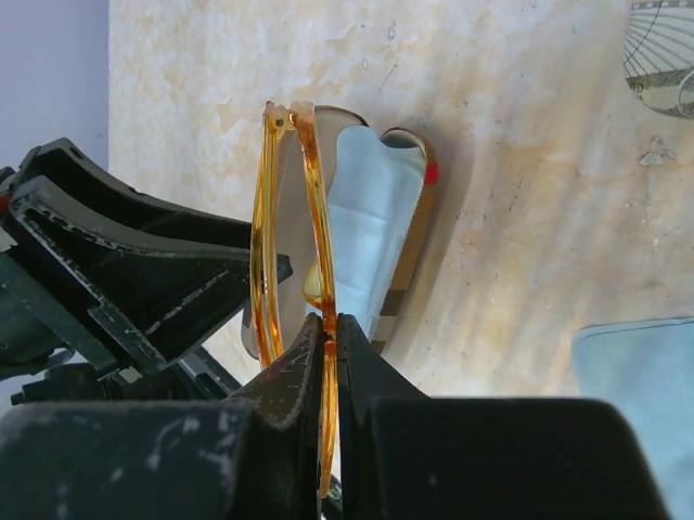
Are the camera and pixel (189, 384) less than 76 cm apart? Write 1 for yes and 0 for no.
1
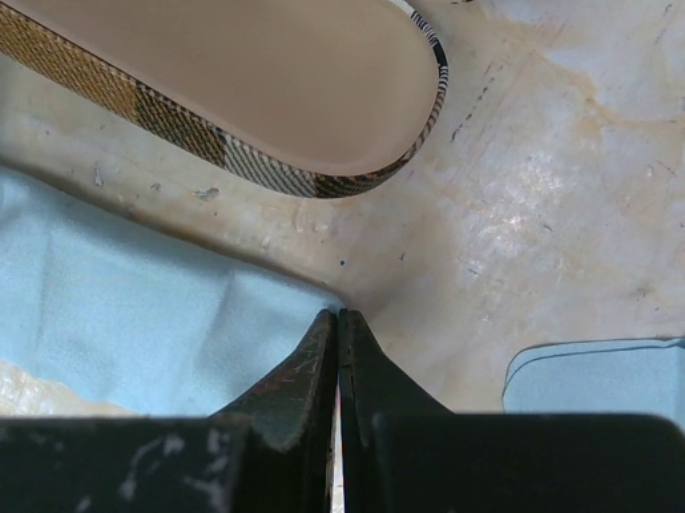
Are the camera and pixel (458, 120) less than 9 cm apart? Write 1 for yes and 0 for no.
0
